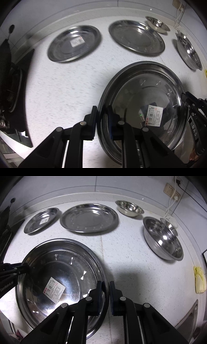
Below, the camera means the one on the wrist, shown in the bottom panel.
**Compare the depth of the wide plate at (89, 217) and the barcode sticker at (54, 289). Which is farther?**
The wide plate.

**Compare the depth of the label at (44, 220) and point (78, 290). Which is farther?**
The label at (44, 220).

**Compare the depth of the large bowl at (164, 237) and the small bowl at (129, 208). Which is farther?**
The small bowl.

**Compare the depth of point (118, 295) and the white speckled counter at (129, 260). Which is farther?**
The white speckled counter at (129, 260).

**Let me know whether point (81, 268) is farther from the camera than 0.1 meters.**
Yes.

